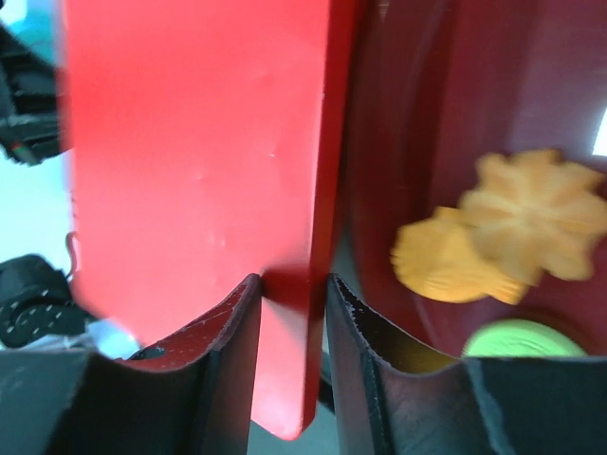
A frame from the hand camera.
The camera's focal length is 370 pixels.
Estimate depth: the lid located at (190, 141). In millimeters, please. Approximately 162 millimeters.
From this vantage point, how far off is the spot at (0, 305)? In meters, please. Around 0.344 meters.
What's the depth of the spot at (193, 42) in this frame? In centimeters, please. The camera is 15.0 centimeters from the spot at (193, 42).
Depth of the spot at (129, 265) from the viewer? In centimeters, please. About 21.2 centimeters from the camera.
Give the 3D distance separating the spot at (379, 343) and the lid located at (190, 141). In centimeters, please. Best guess: 12.3 centimeters.
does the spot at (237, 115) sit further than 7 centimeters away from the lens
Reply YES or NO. YES
